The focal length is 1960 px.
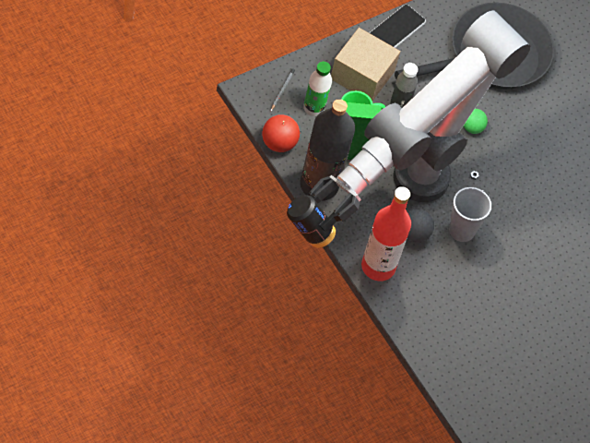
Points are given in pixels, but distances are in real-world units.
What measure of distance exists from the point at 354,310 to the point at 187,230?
1.600ft

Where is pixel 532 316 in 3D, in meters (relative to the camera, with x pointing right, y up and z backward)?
(0.513, -0.204, -4.237)

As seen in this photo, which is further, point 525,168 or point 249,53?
point 249,53

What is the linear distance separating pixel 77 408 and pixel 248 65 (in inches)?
45.26

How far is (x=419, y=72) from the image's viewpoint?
4.455 metres

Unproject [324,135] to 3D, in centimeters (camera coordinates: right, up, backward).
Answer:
(6.3, 18.1, -411.6)

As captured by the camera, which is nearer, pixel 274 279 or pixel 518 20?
pixel 518 20

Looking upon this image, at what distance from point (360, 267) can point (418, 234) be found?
0.466 feet

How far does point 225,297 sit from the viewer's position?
5068mm

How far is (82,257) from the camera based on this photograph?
16.653 ft

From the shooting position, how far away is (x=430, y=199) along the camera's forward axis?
4.341 metres

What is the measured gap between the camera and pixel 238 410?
4.910 metres

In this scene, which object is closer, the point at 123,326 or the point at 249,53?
the point at 123,326

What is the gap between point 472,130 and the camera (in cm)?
442.8

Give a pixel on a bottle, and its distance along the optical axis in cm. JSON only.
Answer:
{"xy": [318, 89], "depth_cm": 434.2}

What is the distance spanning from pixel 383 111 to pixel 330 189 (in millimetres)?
199

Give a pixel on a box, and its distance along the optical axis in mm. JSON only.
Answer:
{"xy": [365, 64], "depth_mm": 4421}

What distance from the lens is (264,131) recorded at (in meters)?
4.333

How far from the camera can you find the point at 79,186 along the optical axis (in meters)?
5.182
